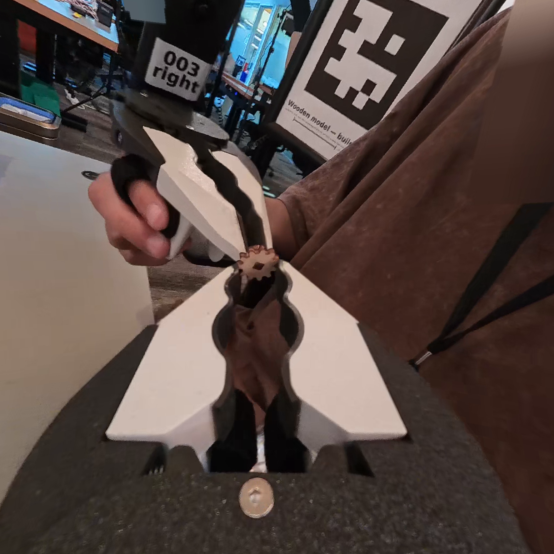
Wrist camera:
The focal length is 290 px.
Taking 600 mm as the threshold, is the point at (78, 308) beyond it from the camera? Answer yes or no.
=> no
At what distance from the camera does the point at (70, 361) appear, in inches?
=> 8.8
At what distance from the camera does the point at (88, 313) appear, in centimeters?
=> 26.6
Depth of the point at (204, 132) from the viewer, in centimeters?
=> 19.7
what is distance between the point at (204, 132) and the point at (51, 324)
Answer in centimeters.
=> 20.8
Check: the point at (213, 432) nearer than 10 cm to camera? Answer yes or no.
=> yes
